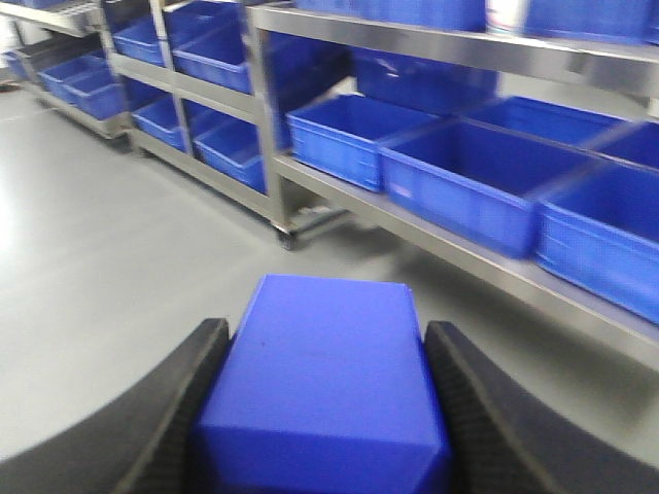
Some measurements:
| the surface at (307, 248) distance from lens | 78.3 in. |
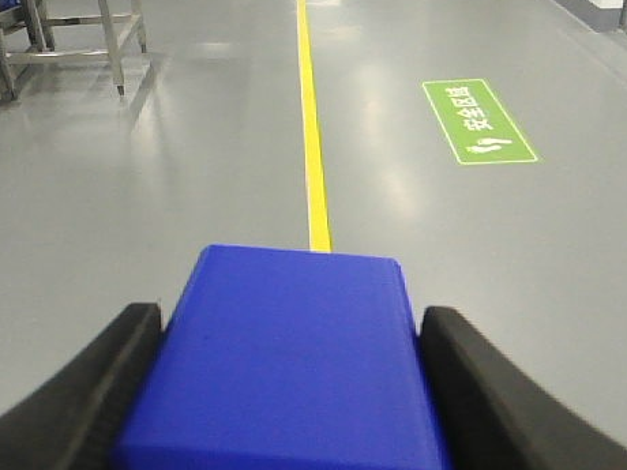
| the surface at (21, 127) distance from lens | 102.1 in. |
